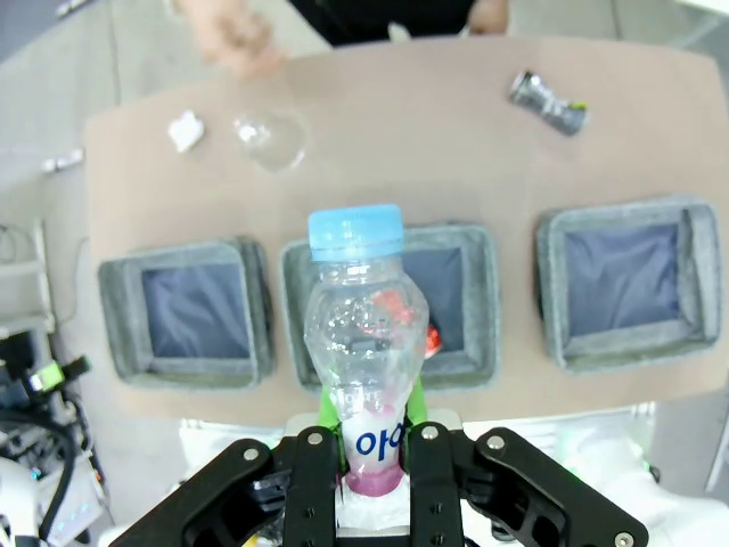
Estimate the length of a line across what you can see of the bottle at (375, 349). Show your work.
Real span ≈ 3.3 cm
Opposite edges: (308, 347), (424, 352)
Span in pixels = sqrt((424 - 308)^2 + (352 - 347)^2) = 116 px
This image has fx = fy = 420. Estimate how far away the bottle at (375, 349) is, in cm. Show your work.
Depth = focal length * real span / span in pixels = 420 * 3.3 / 116 = 11.9 cm
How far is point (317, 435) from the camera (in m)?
0.109
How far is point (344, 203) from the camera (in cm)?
60.9
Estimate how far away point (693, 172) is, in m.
0.506
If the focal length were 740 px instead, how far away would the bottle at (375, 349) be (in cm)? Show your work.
Depth = focal length * real span / span in pixels = 740 * 3.3 / 116 = 21.1 cm
